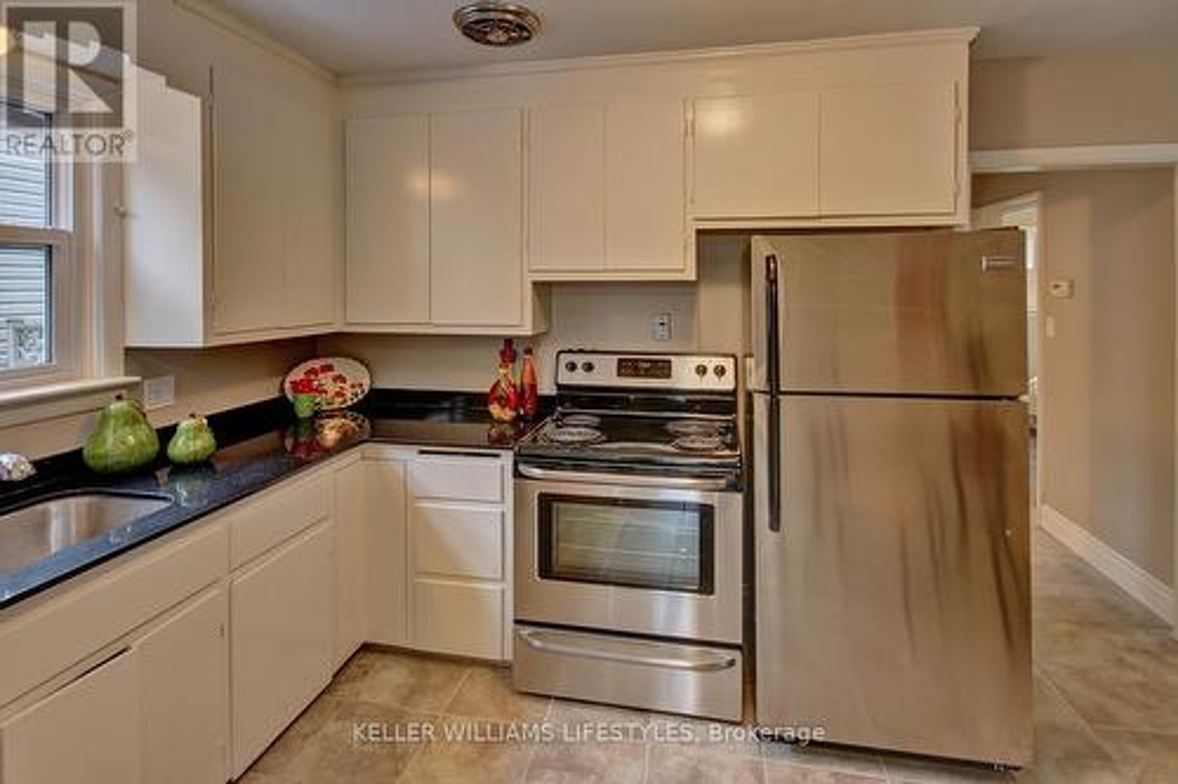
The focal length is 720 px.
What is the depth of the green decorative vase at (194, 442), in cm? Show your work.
Edge pixels: (191, 414), (191, 465)
True size ≈ 15.5 cm
Size in the image = 465 − 414 = 51 px
Distance = focal length × true size ÷ size in the image = 720 × 15.5 ÷ 51 = 218.8 cm
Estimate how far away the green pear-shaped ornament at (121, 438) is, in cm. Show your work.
Edge pixels: (122, 394), (122, 472)
True size ≈ 22.6 cm
Size in the image = 472 − 394 = 78 px
Distance = focal length × true size ÷ size in the image = 720 × 22.6 ÷ 78 = 208.6 cm
